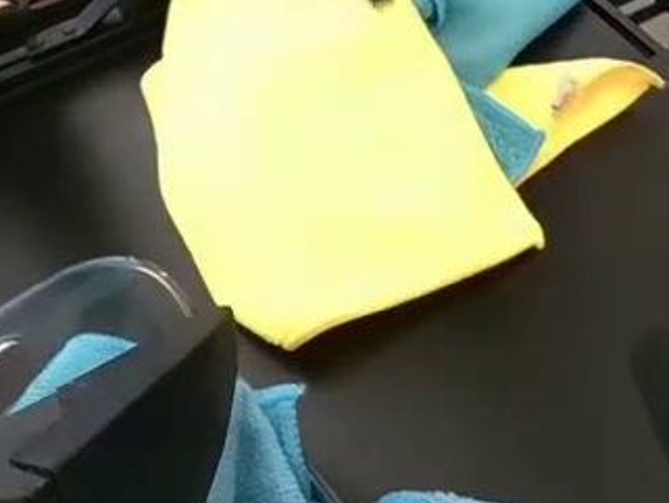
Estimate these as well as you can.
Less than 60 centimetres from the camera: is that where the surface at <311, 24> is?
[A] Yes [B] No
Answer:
[A]
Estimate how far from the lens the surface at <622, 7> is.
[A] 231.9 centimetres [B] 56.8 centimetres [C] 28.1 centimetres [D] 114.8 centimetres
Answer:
[B]
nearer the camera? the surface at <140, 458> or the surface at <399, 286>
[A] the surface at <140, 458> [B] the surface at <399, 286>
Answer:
[A]
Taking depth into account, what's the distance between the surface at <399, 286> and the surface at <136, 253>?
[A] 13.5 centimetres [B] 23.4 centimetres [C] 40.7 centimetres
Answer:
[A]
